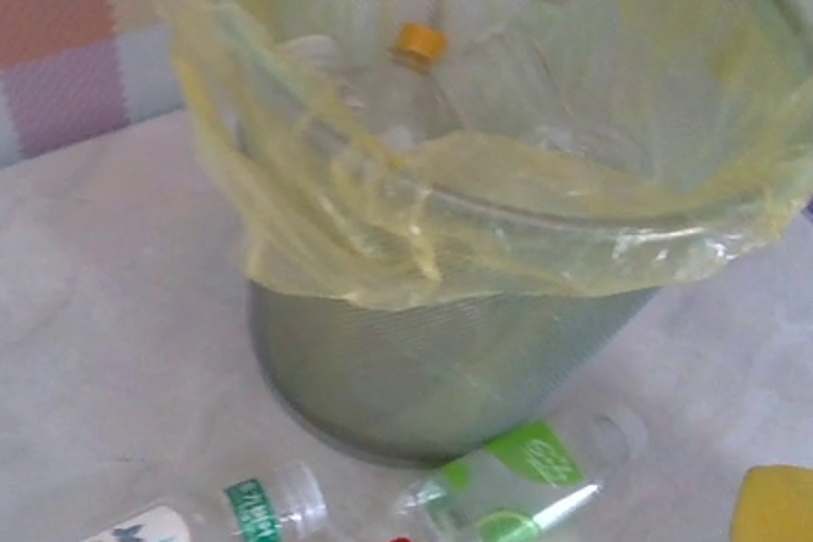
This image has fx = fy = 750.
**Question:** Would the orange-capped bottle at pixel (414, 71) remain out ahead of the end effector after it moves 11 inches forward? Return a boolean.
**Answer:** True

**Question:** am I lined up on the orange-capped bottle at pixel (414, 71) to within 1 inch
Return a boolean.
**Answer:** False

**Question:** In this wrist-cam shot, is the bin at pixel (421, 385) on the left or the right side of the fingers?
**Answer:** right

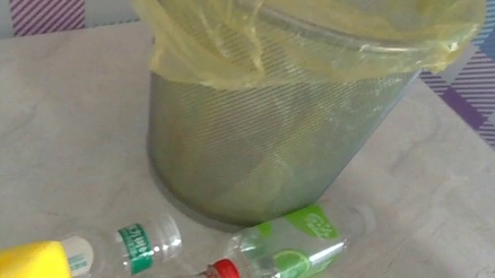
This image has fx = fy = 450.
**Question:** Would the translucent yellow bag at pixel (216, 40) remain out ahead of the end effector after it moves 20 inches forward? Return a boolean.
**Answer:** False

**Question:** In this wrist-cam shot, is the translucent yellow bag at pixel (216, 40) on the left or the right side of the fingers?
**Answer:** left

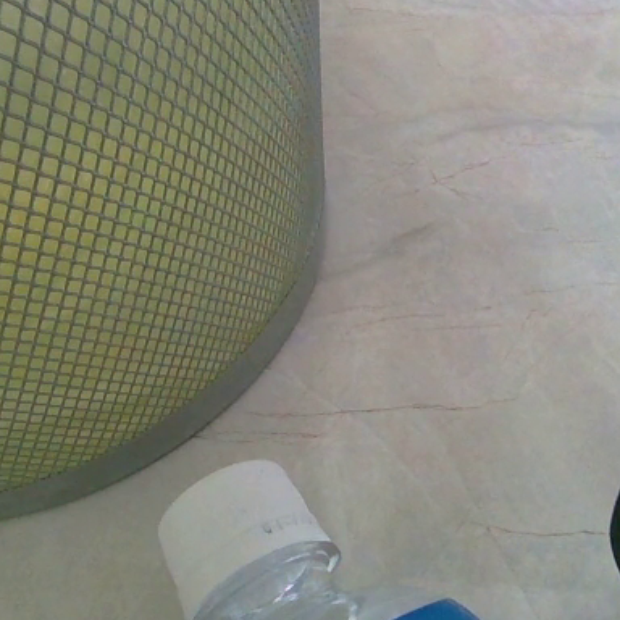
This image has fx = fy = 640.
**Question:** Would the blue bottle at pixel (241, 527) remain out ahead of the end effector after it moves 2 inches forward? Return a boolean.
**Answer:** False

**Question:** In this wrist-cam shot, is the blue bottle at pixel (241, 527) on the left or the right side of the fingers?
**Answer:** left

